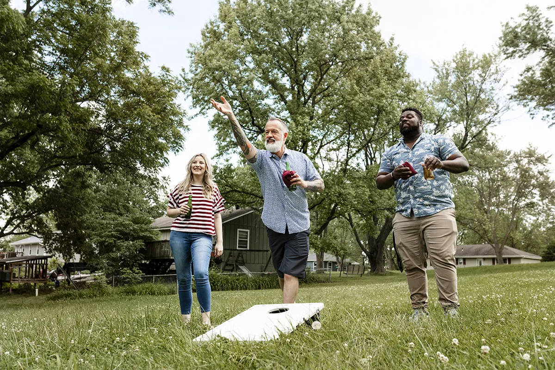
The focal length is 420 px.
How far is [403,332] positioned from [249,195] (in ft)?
72.7

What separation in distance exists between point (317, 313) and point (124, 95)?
1313cm

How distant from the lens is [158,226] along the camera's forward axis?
32.7 metres

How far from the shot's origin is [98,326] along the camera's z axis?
391 centimetres

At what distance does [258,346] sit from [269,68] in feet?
79.5

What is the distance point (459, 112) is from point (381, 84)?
10.0 meters

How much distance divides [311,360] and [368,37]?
2532 cm

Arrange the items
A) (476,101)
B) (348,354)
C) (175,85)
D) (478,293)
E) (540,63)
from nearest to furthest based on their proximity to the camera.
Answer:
(348,354)
(478,293)
(175,85)
(540,63)
(476,101)

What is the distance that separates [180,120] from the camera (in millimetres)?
15953

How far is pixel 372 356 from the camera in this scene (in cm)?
233

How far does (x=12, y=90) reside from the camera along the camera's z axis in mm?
10648

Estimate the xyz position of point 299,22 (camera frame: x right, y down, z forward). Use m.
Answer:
(1.31, -9.48, 24.47)

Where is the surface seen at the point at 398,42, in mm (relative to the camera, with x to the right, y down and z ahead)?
(7680, -8996, 26531)

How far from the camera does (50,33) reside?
13.6 meters

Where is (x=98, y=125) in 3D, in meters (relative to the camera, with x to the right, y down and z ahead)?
(-6.25, -2.09, 14.62)

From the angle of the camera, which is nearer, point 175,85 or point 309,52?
point 175,85

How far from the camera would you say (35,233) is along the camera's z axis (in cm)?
2306

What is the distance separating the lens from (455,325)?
3139mm

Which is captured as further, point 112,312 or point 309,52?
point 309,52

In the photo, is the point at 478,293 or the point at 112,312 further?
the point at 478,293

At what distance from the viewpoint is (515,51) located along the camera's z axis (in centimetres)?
2042

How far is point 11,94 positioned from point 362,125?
18.5 m

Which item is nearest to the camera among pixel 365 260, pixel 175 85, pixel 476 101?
pixel 175 85
